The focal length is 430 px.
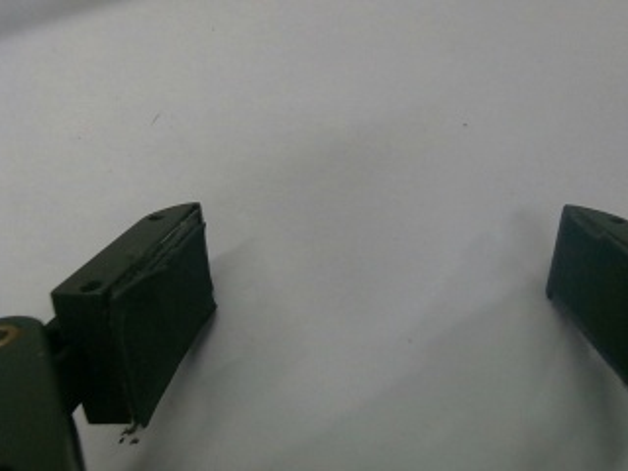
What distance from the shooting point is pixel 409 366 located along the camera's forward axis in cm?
9.5

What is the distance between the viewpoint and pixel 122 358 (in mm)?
67

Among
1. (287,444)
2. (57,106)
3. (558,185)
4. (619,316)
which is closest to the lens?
(619,316)

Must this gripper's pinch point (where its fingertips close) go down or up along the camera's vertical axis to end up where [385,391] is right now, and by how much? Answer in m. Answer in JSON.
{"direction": "down", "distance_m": 0.032}

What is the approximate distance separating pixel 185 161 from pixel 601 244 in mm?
106

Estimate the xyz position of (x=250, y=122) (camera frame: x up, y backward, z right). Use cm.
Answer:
(3.5, -13.3, -1.9)

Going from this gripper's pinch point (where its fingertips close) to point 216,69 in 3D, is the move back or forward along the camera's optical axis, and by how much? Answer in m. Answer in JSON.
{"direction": "forward", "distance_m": 0.035}

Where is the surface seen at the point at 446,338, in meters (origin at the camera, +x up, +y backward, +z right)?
(-0.024, -0.098, 0.031)

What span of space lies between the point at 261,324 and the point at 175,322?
0.025 m

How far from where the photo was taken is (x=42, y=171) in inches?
5.00

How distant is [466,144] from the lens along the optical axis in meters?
0.126

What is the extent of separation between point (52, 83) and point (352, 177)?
0.338 ft

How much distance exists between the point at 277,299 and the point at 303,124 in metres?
0.057

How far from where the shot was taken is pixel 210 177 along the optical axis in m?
0.124

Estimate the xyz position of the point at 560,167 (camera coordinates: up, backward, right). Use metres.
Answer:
(0.020, -0.120, 0.073)

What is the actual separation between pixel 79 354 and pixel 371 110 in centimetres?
10.3

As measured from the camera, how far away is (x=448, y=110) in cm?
13.2

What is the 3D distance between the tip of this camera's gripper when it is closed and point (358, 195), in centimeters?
1.7

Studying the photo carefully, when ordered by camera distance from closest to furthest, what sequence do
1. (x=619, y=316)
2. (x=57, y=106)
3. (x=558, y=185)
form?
(x=619, y=316), (x=558, y=185), (x=57, y=106)

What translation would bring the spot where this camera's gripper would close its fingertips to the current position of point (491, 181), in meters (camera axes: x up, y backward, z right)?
(0.018, -0.008, 0.031)

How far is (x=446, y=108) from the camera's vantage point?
13.3 cm

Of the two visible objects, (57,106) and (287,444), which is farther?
(57,106)

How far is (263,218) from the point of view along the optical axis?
0.381 feet

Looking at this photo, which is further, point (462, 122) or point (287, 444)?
point (462, 122)

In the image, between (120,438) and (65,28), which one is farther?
(65,28)

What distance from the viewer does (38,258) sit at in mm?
114
